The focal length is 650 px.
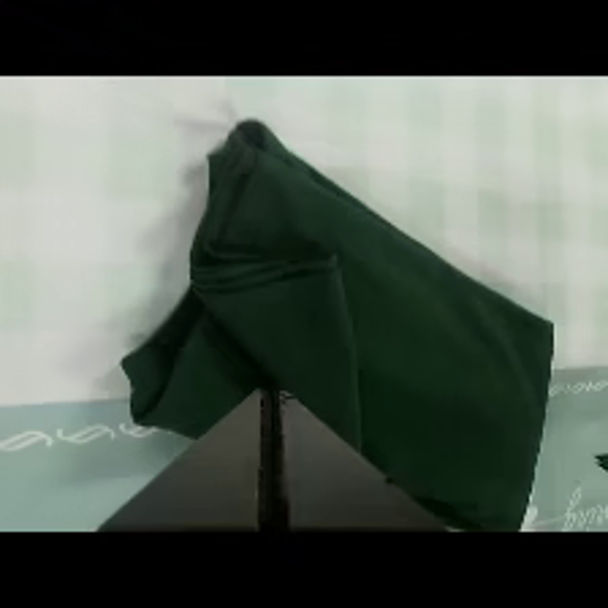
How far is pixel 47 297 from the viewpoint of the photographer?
353 mm

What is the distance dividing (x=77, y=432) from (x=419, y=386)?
24.9 cm

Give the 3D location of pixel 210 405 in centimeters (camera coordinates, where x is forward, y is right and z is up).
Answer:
(39.3, -4.4, -5.5)

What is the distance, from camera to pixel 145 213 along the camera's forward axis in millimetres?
386

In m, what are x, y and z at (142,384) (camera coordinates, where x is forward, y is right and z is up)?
(0.377, -0.082, -0.040)

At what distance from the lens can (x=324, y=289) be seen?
432 mm

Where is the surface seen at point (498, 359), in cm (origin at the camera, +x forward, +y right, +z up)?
(53.3, 17.5, -3.7)

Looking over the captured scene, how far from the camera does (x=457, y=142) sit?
533 millimetres

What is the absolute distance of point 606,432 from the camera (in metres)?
0.621

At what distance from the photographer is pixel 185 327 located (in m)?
0.395

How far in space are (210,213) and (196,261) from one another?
3.2 cm

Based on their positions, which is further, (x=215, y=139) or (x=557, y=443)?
(x=557, y=443)

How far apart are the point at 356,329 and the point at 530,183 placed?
0.807 ft

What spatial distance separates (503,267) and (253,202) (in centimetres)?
25.2

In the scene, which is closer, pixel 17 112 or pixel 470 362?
pixel 17 112

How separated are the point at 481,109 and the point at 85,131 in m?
0.340

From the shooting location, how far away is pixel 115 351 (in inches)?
14.64

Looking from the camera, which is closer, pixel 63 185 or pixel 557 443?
pixel 63 185

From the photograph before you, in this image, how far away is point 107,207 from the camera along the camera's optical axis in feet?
1.227

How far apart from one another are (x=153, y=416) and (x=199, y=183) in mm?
146

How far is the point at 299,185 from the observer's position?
42.9cm
